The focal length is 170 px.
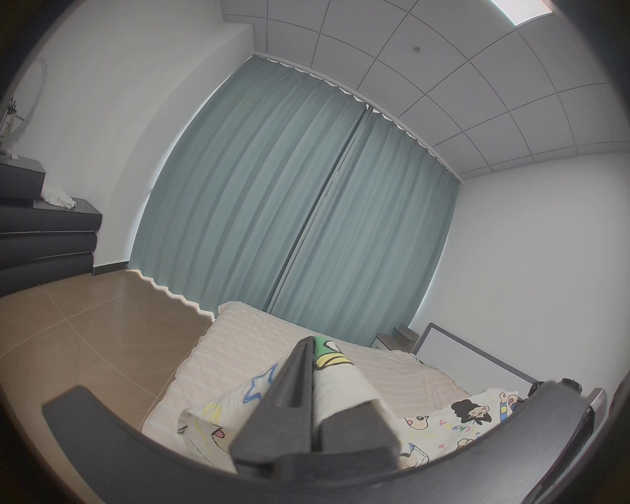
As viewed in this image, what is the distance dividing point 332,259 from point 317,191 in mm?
662

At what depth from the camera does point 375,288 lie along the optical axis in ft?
5.710

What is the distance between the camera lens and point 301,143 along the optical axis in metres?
1.486

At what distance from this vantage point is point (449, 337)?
1.332m

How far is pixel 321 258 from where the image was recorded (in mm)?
1601

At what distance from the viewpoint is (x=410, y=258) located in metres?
1.813

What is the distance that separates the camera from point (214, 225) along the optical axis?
140.5cm

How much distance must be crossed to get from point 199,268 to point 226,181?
2.761 feet

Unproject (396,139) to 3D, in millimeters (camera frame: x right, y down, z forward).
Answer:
(994, -1345, 1695)

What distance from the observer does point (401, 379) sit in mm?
1022

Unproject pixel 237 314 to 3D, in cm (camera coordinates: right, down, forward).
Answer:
(-52.0, 42.5, 105.5)

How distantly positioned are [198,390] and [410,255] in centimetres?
210.7

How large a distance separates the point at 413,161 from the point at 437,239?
1.024 metres

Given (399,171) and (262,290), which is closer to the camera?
(262,290)

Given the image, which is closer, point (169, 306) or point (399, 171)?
point (169, 306)

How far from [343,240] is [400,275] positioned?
2.691ft

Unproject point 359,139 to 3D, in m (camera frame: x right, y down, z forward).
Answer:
(0.491, -1.215, 1.600)

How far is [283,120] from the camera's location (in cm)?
143.5

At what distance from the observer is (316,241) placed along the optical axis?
1584 millimetres

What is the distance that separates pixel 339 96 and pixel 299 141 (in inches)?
33.23

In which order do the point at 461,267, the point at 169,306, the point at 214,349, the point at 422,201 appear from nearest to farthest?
the point at 214,349
the point at 169,306
the point at 461,267
the point at 422,201

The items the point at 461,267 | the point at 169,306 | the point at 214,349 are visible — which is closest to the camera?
the point at 214,349

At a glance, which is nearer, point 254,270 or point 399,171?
point 254,270
